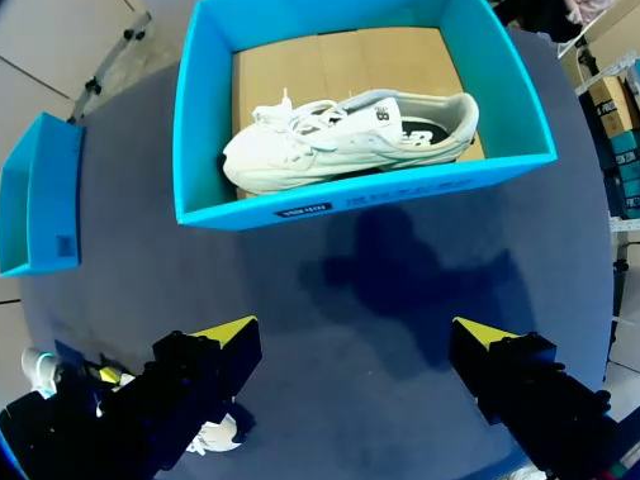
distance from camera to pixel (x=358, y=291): 13.2 inches
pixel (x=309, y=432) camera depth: 13.5 inches
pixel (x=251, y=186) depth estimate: 11.5 inches
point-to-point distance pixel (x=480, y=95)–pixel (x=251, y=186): 12.9 inches
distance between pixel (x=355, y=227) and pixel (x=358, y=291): 3.3 inches
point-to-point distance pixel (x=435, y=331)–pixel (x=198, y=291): 13.3 inches
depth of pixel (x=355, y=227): 13.2 inches
